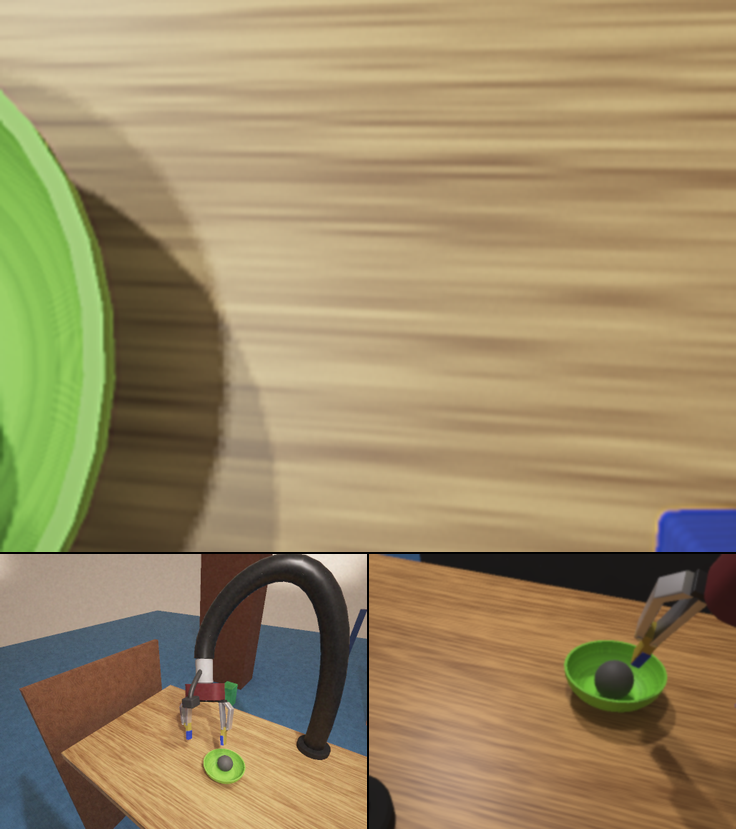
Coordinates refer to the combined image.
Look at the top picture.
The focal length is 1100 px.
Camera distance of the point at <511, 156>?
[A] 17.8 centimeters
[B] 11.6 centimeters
A
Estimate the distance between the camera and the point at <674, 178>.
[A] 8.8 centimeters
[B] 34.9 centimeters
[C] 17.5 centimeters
C
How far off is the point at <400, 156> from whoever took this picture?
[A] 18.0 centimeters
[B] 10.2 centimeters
A
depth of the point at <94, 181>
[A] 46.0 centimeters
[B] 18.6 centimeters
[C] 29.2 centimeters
B
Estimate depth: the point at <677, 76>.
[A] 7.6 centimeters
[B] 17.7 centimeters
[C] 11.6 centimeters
B
